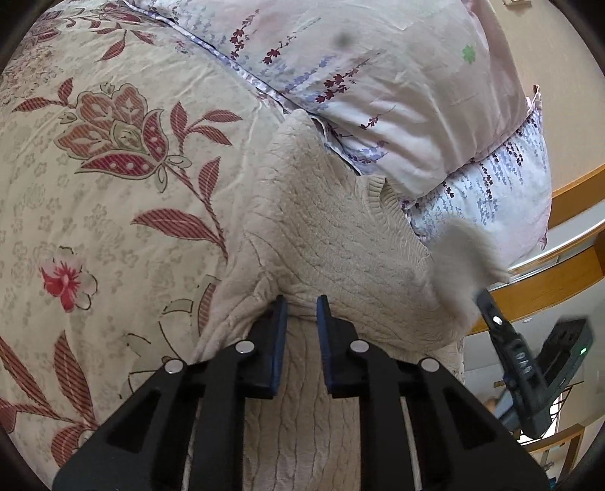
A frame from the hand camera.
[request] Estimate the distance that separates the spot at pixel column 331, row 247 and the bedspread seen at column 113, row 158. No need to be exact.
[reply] 6 inches.
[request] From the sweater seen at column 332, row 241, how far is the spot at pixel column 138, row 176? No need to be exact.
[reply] 5 inches.
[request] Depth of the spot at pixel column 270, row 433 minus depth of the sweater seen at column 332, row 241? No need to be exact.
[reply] -3 inches.
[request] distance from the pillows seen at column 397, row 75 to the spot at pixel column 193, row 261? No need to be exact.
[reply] 9 inches.
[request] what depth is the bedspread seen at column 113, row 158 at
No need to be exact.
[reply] 3 inches.
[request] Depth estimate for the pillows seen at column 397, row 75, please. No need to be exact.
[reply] 6 inches.
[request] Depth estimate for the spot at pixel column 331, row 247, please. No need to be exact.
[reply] 7 inches.
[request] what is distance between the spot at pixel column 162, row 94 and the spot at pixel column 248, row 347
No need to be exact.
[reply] 6 inches.
